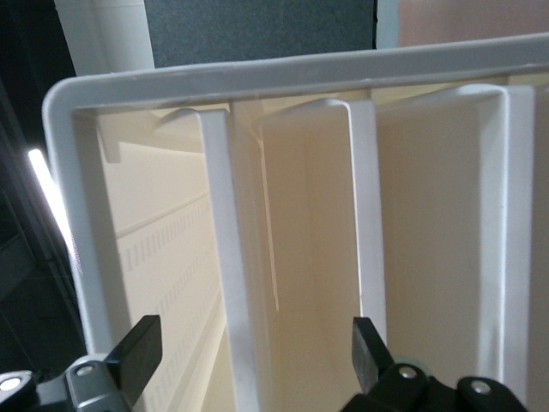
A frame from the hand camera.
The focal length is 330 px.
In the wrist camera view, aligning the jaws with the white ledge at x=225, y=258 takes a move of 14 millimeters left and 40 millimeters up.
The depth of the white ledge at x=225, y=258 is 154 millimeters.
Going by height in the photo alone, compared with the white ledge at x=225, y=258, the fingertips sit lower.
